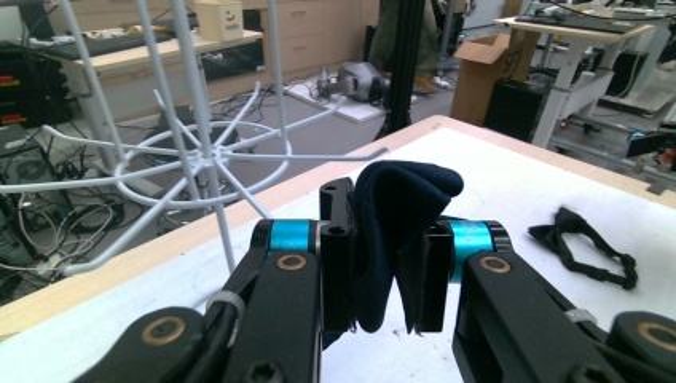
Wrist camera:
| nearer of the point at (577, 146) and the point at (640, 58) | The point at (577, 146). |
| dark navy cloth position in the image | (399, 240) |
